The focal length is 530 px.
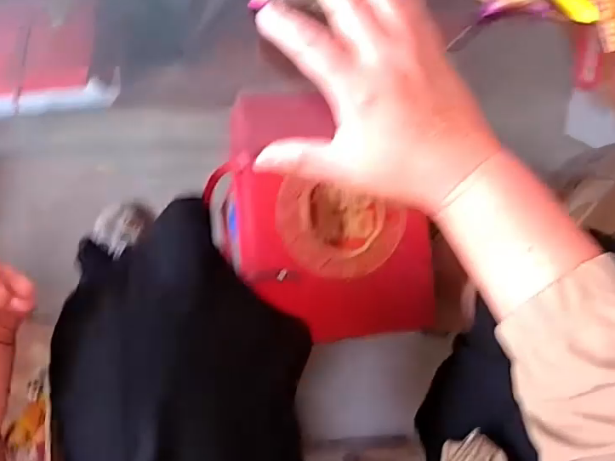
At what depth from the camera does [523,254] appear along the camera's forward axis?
27.3cm

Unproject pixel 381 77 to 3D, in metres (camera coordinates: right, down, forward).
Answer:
(0.042, -0.087, 0.288)

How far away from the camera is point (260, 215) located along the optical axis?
0.515 metres

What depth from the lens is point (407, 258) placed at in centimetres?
54.8

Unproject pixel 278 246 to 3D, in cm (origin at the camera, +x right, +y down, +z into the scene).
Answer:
(-2.8, 1.5, 51.6)

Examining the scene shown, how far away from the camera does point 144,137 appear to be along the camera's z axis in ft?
2.580

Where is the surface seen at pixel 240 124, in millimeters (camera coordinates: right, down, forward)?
(-69, -111, 538)

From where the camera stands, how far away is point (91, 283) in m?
0.306

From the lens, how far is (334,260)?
1.737 feet

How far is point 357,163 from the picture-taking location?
1.022 ft

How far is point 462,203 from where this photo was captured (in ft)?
0.973

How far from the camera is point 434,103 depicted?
289 mm

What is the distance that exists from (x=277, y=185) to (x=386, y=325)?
7.39 inches
